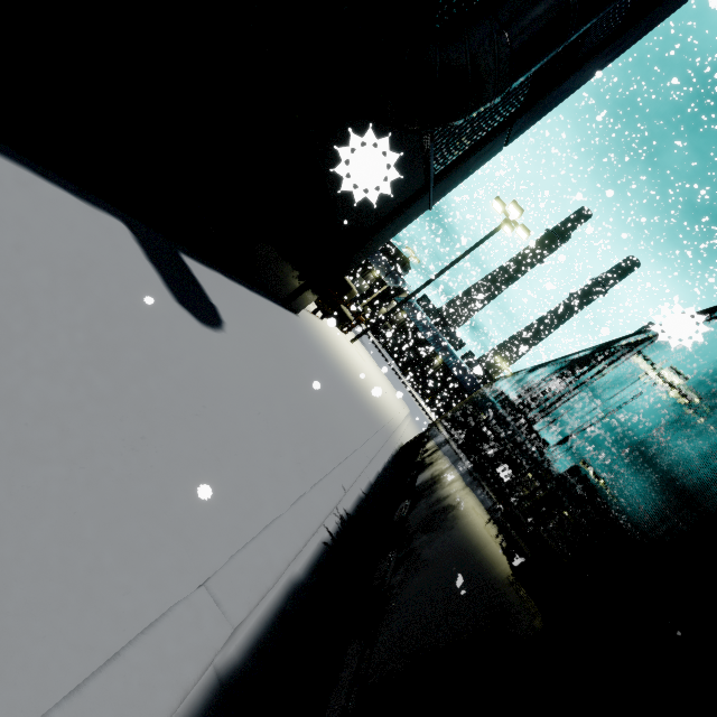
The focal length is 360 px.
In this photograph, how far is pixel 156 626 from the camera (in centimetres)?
179

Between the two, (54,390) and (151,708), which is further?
(54,390)

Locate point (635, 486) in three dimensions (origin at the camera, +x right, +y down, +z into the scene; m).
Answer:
(0.94, 0.43, 1.21)

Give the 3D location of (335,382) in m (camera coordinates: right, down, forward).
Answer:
(-0.58, 0.61, 9.07)

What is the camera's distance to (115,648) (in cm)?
161

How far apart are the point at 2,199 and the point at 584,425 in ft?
15.1

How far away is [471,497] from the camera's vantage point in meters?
2.26

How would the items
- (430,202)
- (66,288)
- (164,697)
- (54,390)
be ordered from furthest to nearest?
1. (430,202)
2. (66,288)
3. (54,390)
4. (164,697)

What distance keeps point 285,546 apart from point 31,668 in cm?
184

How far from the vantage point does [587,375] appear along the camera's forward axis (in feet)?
10.6

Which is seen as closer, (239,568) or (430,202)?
(239,568)

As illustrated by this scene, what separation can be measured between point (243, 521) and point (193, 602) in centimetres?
82

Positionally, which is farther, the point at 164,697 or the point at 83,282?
the point at 83,282

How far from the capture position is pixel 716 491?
0.95 m

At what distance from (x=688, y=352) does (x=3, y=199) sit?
5.01 m

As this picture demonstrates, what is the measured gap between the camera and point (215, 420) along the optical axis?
3426 mm

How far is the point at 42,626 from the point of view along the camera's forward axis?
4.74ft

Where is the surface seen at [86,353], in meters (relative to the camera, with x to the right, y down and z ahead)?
(-1.97, -0.04, 2.60)

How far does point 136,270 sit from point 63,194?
97cm

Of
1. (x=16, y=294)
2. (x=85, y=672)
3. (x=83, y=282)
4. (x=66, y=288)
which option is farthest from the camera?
(x=83, y=282)

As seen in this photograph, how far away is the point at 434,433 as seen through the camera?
8.63 m

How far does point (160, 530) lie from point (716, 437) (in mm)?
2681

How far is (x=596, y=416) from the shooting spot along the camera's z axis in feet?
6.91
